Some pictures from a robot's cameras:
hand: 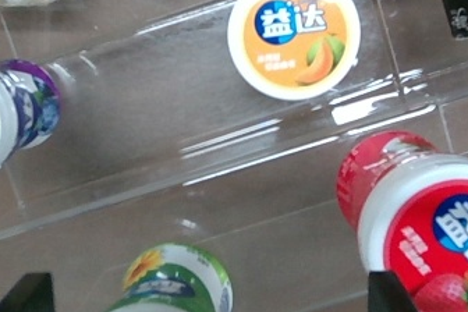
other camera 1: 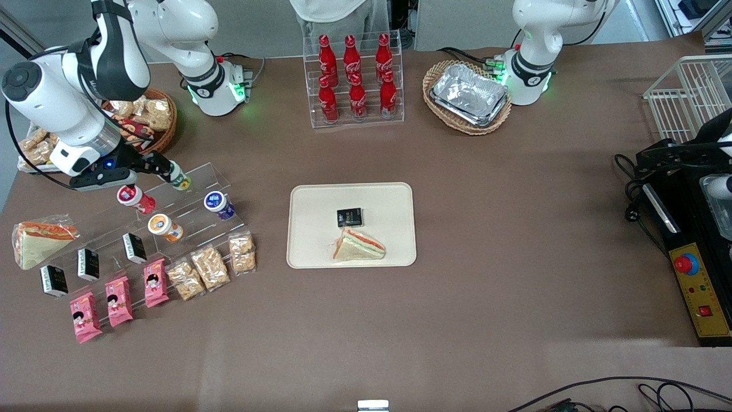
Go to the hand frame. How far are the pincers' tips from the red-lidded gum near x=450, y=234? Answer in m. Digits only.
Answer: 0.071
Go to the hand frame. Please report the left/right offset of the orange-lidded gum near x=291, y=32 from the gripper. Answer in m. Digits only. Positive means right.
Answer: 0.026
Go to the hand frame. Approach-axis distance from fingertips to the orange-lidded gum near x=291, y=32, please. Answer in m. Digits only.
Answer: 0.074
